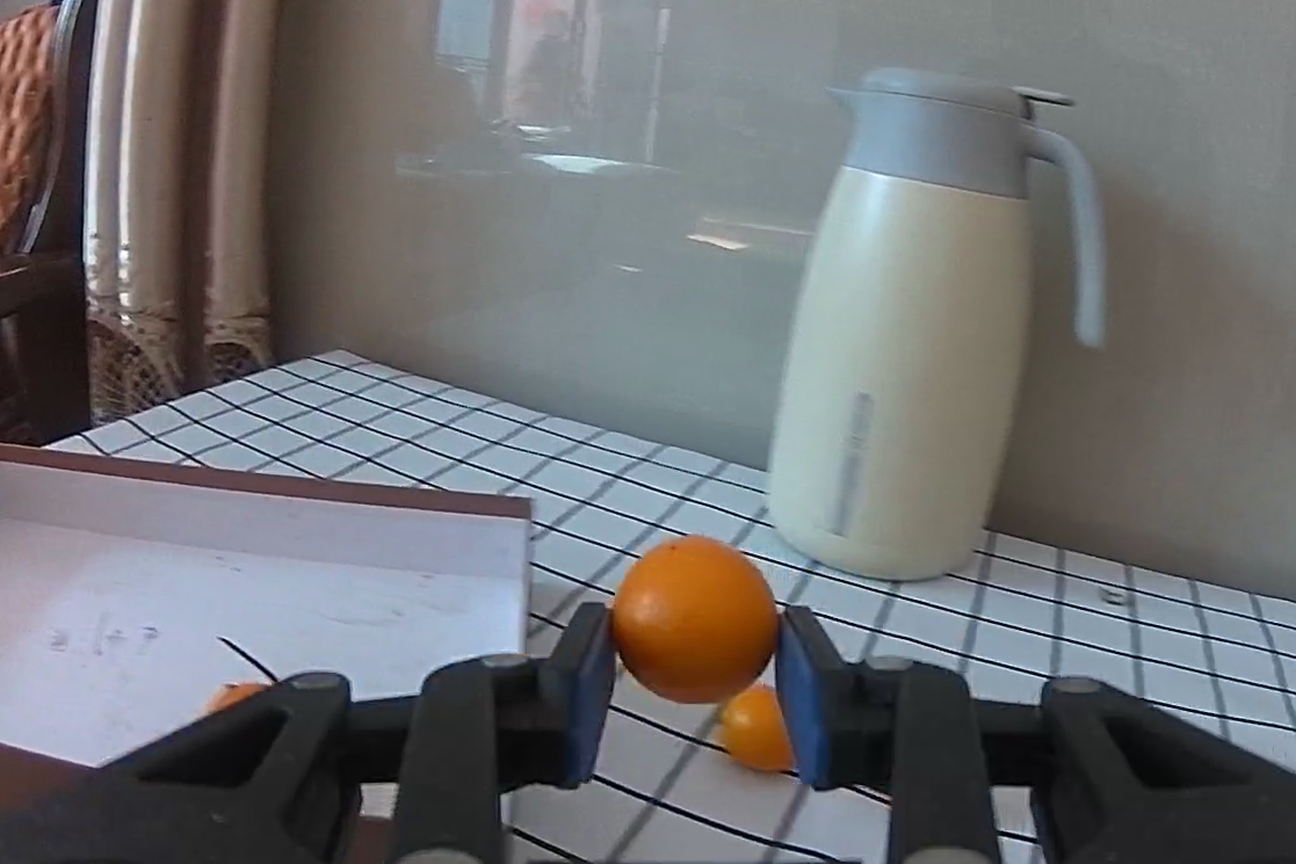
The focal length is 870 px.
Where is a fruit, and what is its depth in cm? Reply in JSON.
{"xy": [694, 615], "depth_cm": 13.6}
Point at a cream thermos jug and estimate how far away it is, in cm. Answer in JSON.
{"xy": [906, 348], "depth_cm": 43.5}
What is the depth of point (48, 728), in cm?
25.5
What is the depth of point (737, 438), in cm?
63.6
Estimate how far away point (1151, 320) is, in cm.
50.2
